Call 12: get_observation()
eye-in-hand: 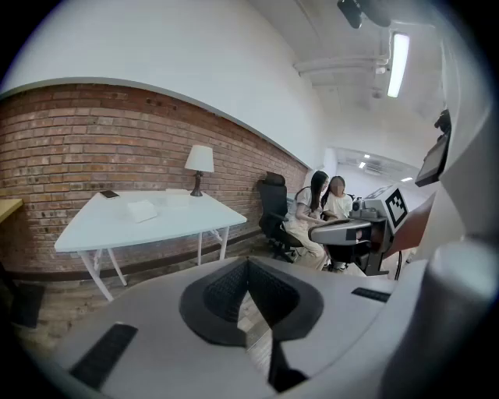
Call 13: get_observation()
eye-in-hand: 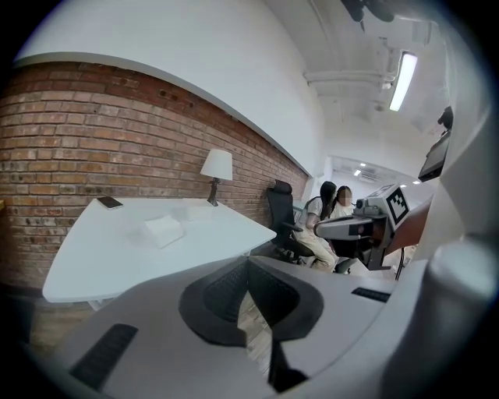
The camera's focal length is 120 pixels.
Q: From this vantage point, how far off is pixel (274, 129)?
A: 107.3 centimeters
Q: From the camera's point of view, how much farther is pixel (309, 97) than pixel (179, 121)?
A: 92.8 centimeters
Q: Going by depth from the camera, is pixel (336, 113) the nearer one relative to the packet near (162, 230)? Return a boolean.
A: false
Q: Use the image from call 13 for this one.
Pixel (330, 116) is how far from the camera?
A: 238.1 centimeters
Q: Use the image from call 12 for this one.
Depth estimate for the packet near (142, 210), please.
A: 36.1 centimeters
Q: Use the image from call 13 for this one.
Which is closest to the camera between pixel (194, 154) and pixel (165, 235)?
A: pixel (165, 235)
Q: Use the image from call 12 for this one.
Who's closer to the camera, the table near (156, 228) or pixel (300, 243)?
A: the table near (156, 228)
